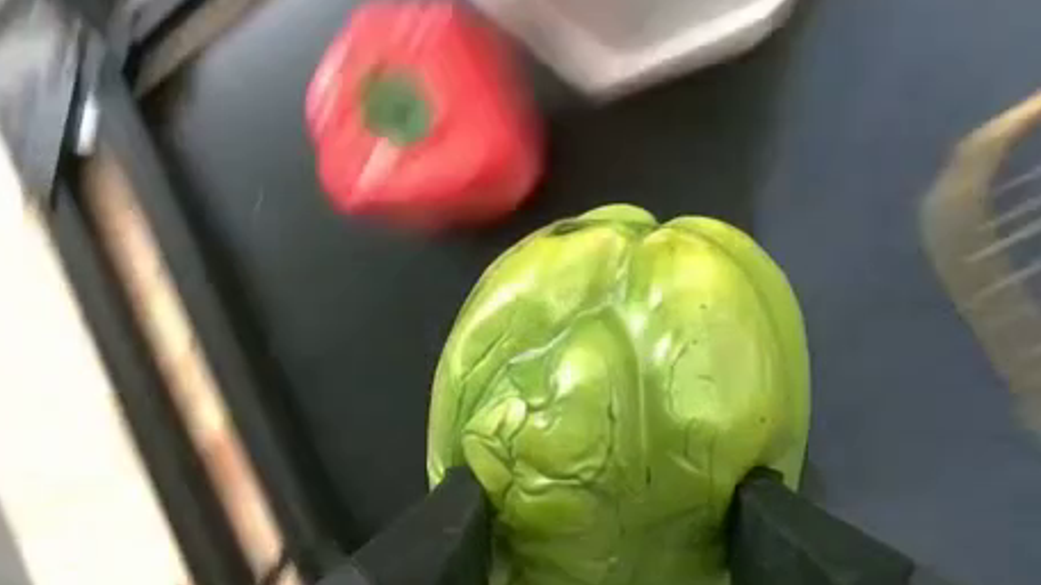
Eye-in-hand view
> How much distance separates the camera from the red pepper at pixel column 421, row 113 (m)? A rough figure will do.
around 0.25 m
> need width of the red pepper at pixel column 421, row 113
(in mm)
around 77 mm
